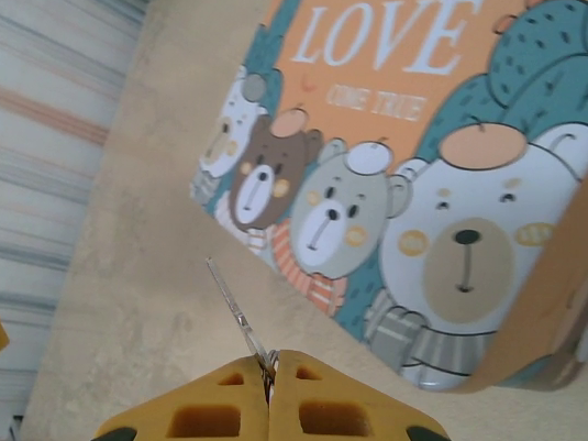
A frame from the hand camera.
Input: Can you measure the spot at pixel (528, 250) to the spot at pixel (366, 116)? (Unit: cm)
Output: around 7.0 centimetres
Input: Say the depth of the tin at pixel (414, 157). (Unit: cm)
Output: around 12.7 centimetres
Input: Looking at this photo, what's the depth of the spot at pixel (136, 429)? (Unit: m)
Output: around 0.063 metres
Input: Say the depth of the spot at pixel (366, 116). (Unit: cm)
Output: around 14.7 centimetres
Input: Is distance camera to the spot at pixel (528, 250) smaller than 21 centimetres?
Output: yes
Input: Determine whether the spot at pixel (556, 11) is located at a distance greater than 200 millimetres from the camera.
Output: no
